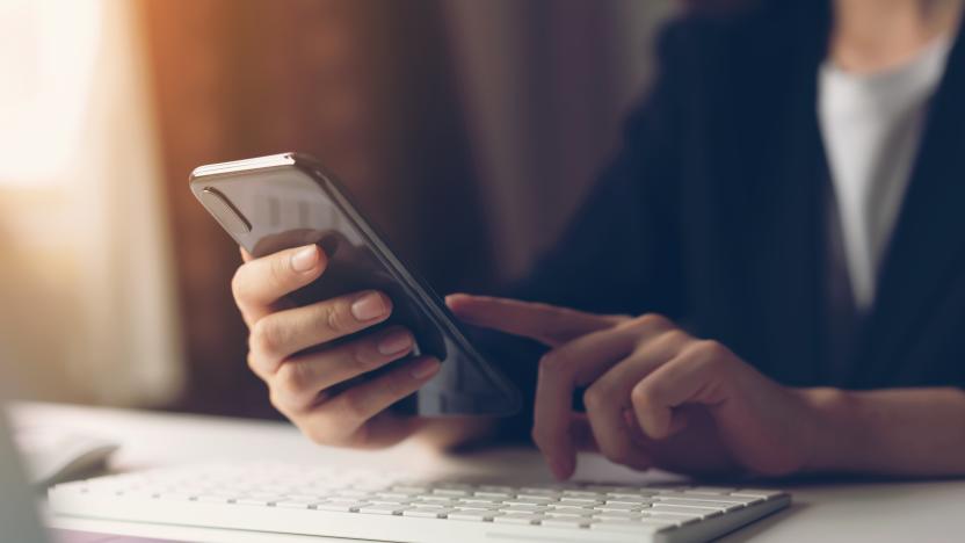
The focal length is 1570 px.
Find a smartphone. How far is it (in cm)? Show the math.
Position in the image: (353, 267)
Edge pixels: (223, 163), (513, 413)
Size in pixels = √((513 − 223)² + (413 − 163)²) = 383 px
Physical size ≈ 15.2 cm
Distance from the camera = focal length × physical size ÷ size in pixels = 1570 × 15.2 ÷ 383 = 62.3 cm
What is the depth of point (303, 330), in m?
0.650
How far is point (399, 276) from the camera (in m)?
0.610
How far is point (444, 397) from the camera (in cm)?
71.7
